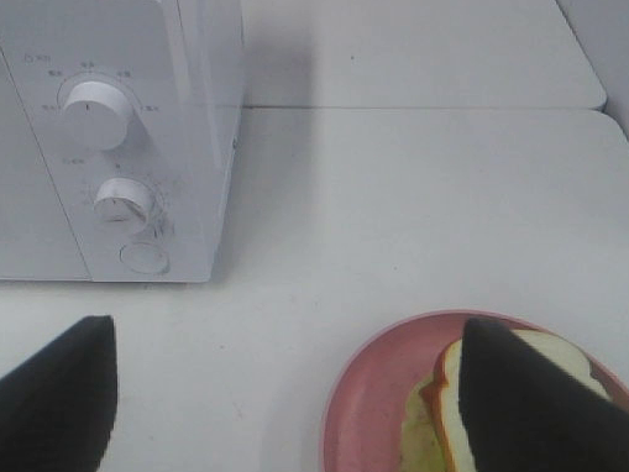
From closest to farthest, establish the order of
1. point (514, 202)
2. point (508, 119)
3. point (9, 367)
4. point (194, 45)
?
point (194, 45)
point (9, 367)
point (514, 202)
point (508, 119)

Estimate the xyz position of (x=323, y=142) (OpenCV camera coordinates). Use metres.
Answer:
(0.009, -0.093, 0.613)

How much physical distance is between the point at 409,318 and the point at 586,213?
0.222 m

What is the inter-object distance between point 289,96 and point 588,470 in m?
0.613

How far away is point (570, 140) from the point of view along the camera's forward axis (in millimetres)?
622

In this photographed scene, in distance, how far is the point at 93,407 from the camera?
0.342 feet

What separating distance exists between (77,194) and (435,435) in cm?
27.5

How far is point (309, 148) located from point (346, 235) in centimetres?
11.7

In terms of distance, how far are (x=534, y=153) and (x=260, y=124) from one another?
273 millimetres

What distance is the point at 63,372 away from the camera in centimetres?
9.3

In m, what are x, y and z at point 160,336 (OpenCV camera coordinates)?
(-0.116, 0.075, 0.466)

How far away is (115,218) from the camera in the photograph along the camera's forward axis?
0.399 m

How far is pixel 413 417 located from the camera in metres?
0.404

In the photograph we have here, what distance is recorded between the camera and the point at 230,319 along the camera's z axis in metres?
0.477

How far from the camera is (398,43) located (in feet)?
2.396

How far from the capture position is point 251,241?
1.732 feet

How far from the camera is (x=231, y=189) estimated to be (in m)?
0.570

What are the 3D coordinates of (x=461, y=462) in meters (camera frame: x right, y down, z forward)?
(0.081, 0.125, 0.356)

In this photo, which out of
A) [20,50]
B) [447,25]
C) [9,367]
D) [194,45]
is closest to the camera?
[20,50]

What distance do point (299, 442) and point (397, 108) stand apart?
1.219 ft

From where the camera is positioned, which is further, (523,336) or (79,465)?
(523,336)
